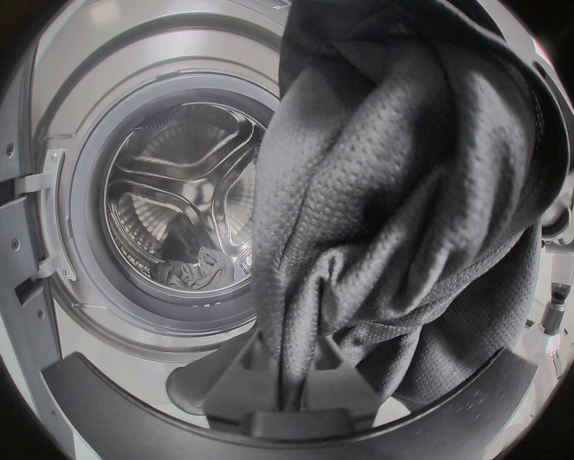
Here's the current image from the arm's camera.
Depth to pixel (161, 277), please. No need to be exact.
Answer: 29 cm
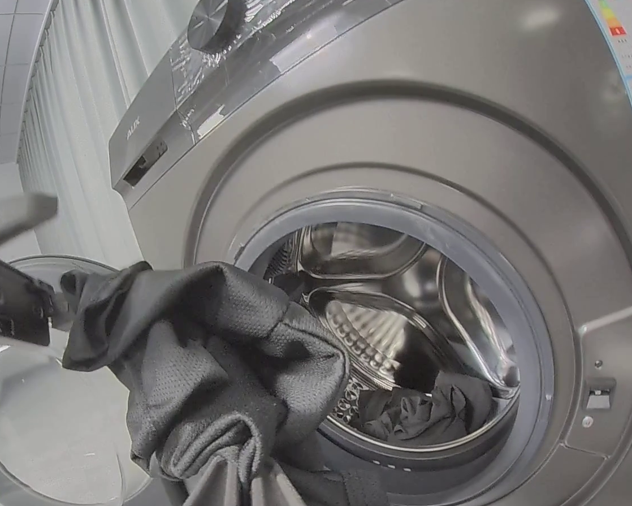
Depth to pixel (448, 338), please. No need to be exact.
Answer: 48 cm
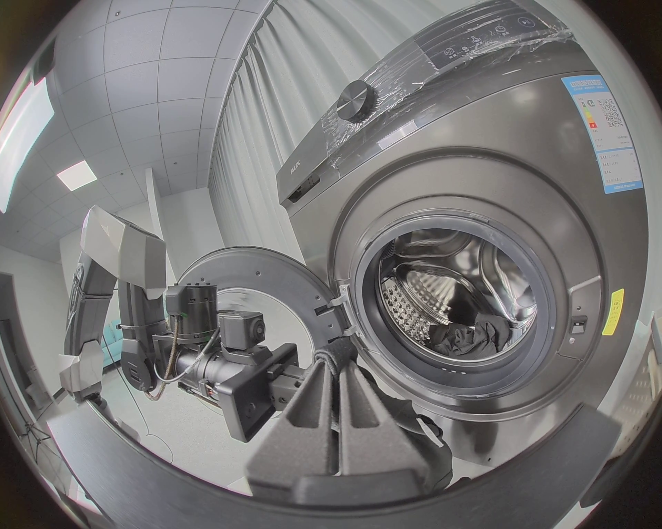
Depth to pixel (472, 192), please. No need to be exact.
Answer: 15 cm
